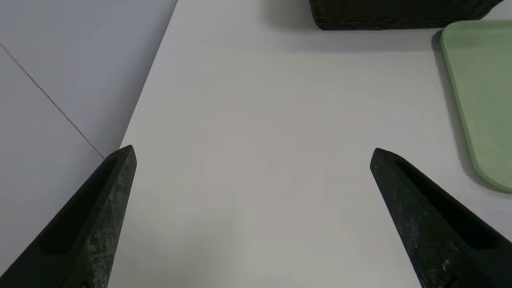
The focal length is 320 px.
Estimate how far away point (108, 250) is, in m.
0.091
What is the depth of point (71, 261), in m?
0.071
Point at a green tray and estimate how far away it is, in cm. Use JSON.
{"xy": [495, 49], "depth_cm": 41.7}
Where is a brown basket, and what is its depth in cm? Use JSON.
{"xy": [350, 8], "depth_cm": 43.7}
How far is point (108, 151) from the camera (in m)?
0.448
